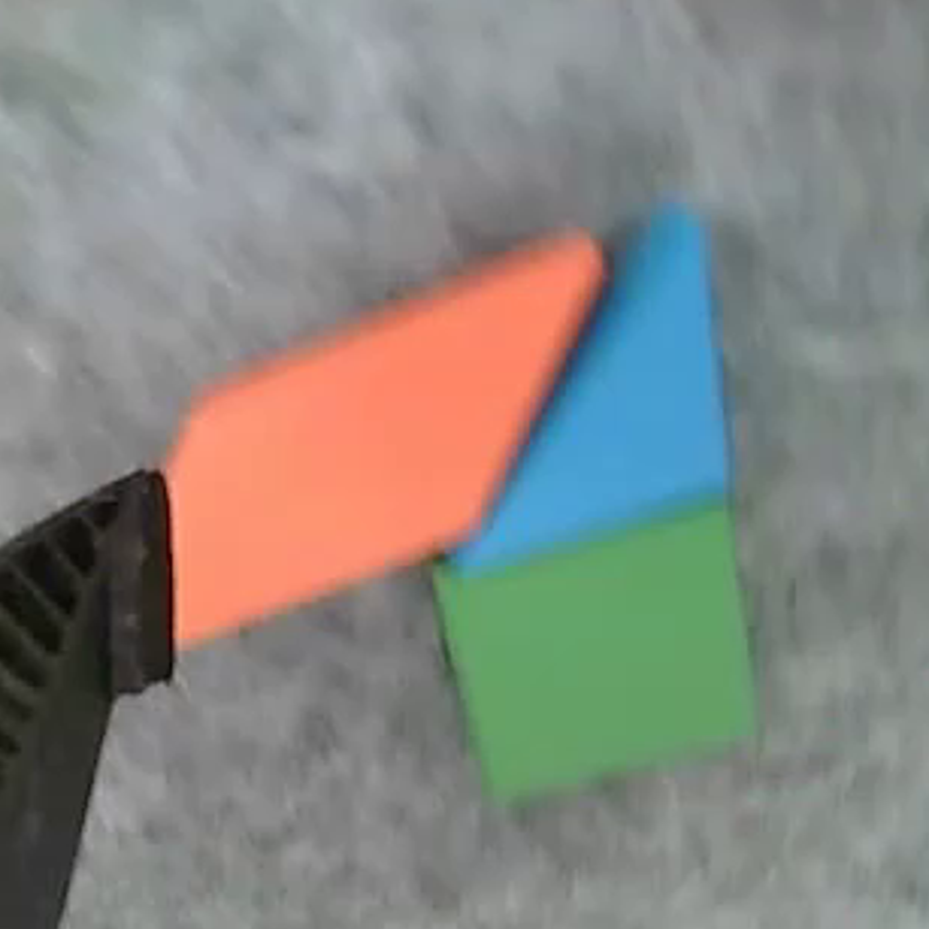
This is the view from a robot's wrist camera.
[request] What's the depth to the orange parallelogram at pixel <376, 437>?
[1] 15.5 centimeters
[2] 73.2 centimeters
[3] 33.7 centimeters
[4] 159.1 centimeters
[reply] 1
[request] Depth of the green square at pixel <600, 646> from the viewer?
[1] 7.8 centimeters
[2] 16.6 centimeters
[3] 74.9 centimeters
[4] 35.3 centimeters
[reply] 2
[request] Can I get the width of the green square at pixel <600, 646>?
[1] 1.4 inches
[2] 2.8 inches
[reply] 1
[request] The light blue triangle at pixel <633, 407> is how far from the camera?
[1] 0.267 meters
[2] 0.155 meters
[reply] 2
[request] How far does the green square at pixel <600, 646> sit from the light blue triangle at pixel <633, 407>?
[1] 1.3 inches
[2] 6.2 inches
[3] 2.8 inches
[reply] 1
